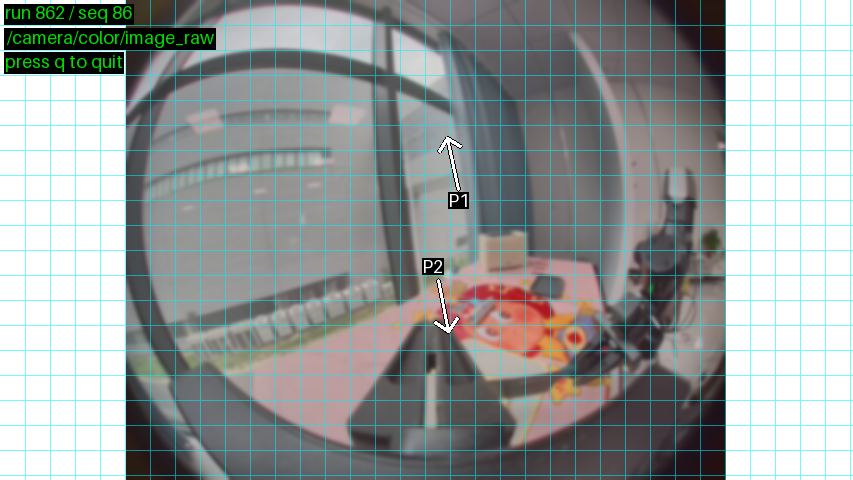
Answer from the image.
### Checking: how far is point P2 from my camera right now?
8 centimeters

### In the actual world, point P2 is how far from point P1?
145 centimeters

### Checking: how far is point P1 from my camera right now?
122 centimeters

